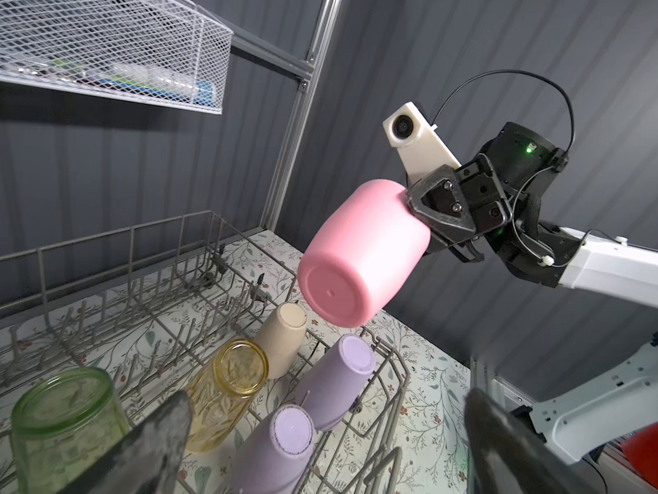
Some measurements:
<question>What's the z-distance of the point at (x=281, y=278) from the camera? (in cm)</question>
<answer>74.2</answer>
<question>Report the point-to-point distance between the point at (x=86, y=243) and the point at (x=388, y=80). (in cm)</question>
<answer>71.3</answer>
<question>How far away from the viewer does the point at (x=492, y=423) sit? (in cm)</question>
<answer>7.9</answer>
<question>quick q: the point at (x=264, y=171) farther from cam than the point at (x=130, y=190)?</question>
<answer>Yes</answer>
